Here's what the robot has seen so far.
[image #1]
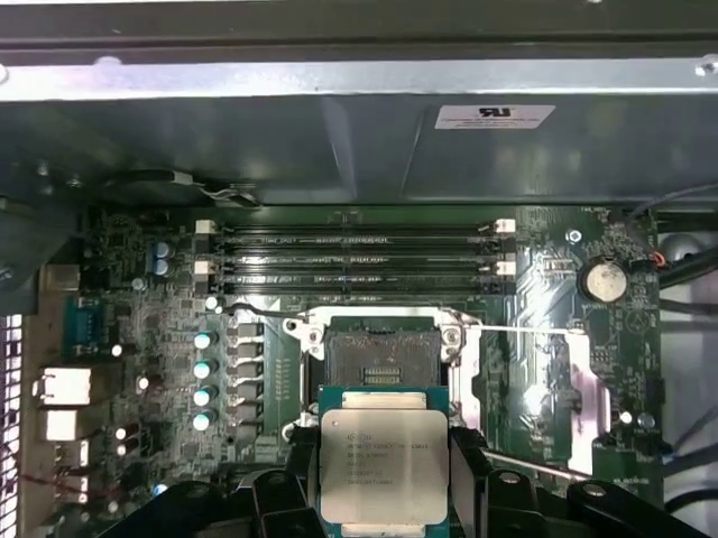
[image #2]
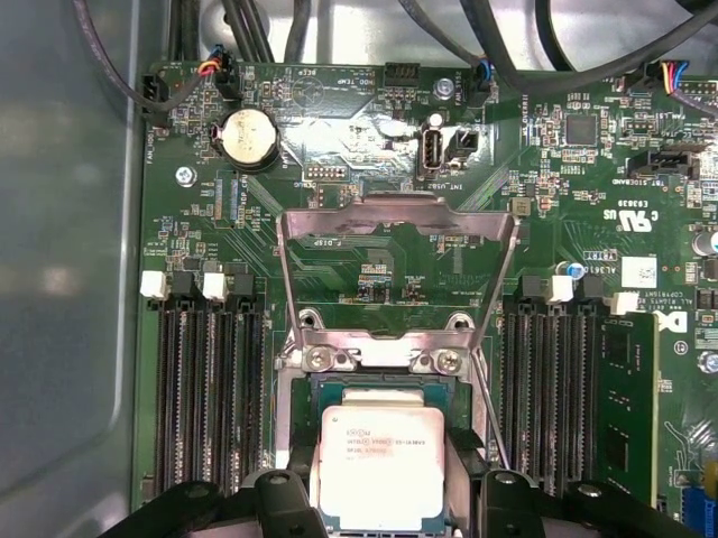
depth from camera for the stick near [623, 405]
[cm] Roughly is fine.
Maybe 14 cm.
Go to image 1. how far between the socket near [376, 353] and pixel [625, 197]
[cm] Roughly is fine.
It comes to 15 cm.
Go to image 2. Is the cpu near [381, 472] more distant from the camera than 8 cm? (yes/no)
yes
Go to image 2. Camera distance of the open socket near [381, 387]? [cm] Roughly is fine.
Looks like 16 cm.
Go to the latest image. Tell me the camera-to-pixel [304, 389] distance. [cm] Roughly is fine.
It's about 16 cm away.
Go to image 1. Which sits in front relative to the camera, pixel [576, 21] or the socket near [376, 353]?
Pixel [576, 21] is closest.
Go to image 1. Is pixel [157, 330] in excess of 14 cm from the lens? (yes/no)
yes
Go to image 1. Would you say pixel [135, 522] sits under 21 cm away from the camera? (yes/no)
yes
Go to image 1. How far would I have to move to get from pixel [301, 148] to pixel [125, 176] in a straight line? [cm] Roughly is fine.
roughly 8 cm
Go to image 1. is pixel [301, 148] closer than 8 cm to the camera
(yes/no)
no
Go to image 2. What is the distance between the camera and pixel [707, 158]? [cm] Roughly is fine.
Approximately 17 cm.
